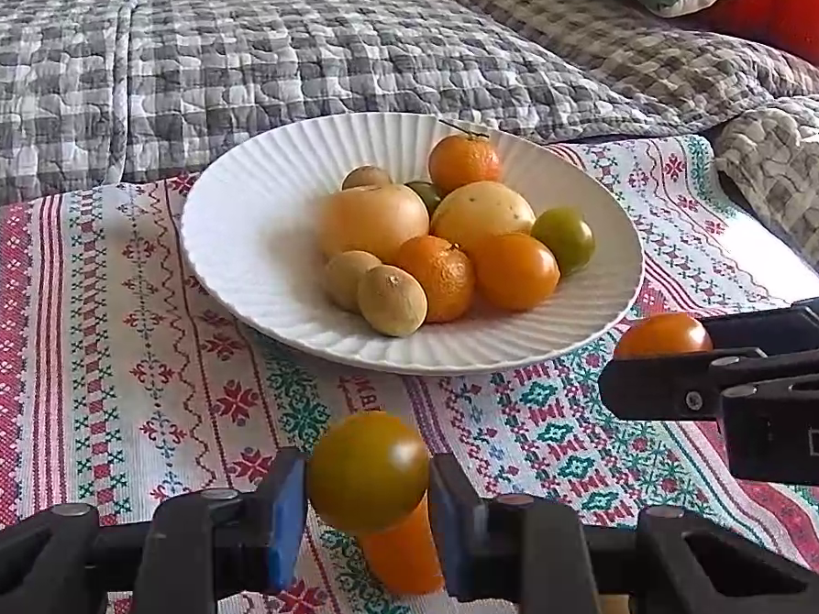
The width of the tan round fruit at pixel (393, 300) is 30 mm.
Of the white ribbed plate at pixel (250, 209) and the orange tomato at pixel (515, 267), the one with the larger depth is the white ribbed plate.
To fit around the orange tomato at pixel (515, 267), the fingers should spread 35 mm.
